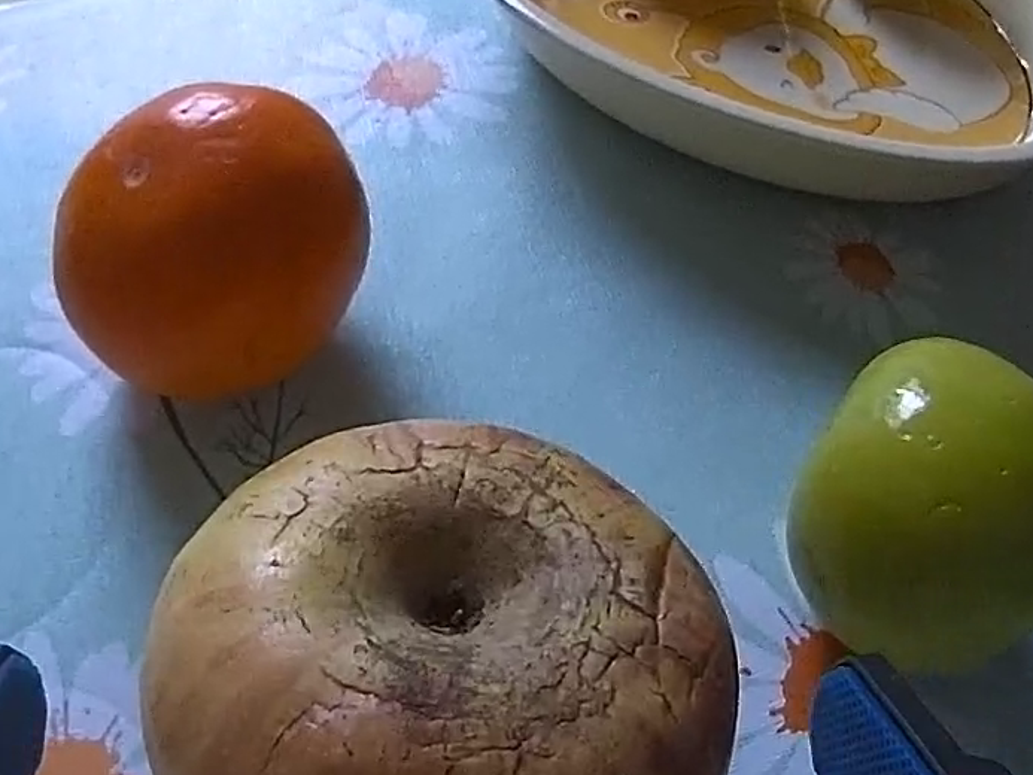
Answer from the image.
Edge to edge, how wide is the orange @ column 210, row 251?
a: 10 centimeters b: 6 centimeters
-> b
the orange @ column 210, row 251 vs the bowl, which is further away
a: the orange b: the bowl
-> b
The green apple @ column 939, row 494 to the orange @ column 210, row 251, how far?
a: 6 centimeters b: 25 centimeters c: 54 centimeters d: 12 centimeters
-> d
